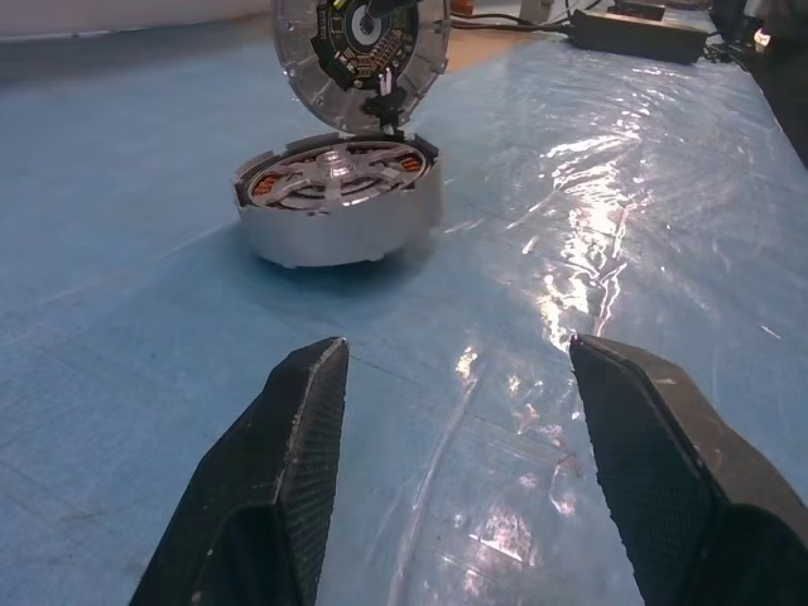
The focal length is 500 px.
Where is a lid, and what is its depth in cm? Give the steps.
Position in the image: (335, 49)
Opposite edges: (282, 66), (445, 66)
Apparent span = 445 - 282 = 163 px
Real span ~ 7.2 cm
Distance = focal length * real span / apparent span = 500 * 7.2 / 163 = 22.1 cm
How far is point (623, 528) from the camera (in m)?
0.087
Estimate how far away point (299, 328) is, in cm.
18.2
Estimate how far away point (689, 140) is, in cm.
42.6
